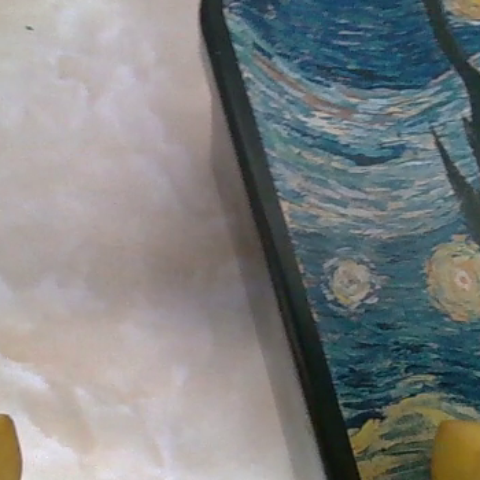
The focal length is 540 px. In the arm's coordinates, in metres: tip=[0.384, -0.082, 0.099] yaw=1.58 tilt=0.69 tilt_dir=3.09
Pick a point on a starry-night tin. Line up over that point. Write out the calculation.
Starry-night tin: pixel (476, 189)
Where the gripper would land: (209, 413)
Gap right in the picture: about 0.049 m
Gap up in the picture: about 0.048 m
Picture right, in the arm's axes = (cos(yaw), sin(yaw)) = (cos(1.58), sin(1.58)) = (-0.009, 1.000)
Picture up, in the arm's axes = (-sin(yaw), cos(yaw)) = (-1.000, -0.009)
Move = gap right * picture right + gap up * picture up = 0.049 * (-0.009, 1.000) + 0.048 * (-1.000, -0.009) = (-0.048, 0.049) m
New position = tip + move = (0.384, -0.082) + (-0.048, 0.049) = (0.336, -0.033) m
Length of the move = sqrt((-0.048)^2 + 0.049^2) = 0.069 m
Lined up already (within 0.02 m)? 0.069 >= 0.02, so no
